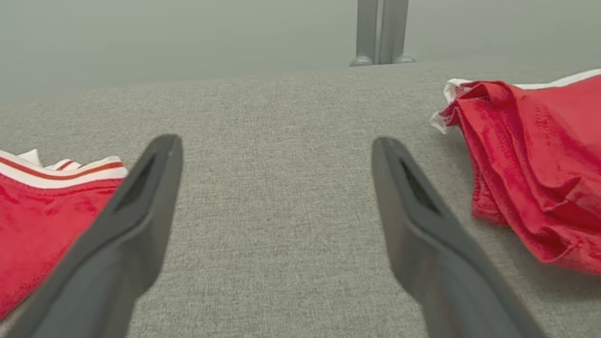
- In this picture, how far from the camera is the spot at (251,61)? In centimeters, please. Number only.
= 76.8
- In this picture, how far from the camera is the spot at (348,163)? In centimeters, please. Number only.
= 32.5
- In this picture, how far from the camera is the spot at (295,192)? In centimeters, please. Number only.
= 30.1
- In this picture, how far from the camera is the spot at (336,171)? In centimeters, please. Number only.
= 31.8
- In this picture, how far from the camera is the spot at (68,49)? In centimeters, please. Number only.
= 72.0
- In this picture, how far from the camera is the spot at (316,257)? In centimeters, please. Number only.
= 26.1
